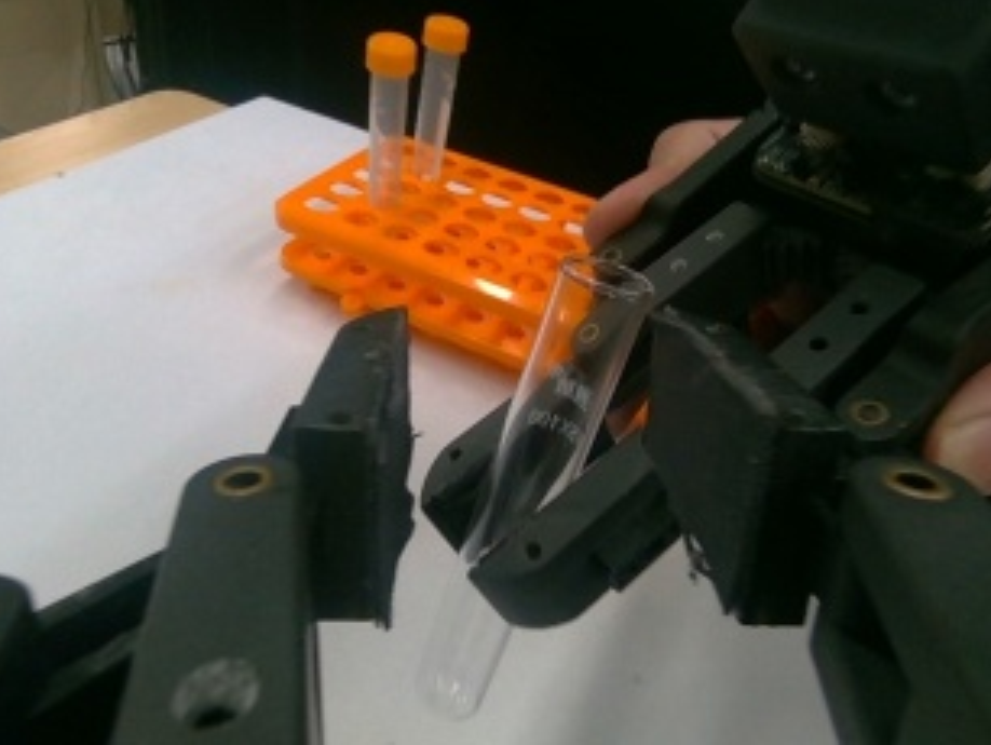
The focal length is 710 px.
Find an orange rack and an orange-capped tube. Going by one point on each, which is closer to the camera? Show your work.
Orange rack: pixel (451, 254), depth: about 33.7 cm
Orange-capped tube: pixel (390, 50), depth: about 29.6 cm
Depths: 29.6 < 33.7
Closer to the camera: orange-capped tube
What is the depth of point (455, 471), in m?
0.13
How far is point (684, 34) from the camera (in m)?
0.92
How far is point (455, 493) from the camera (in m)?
0.13
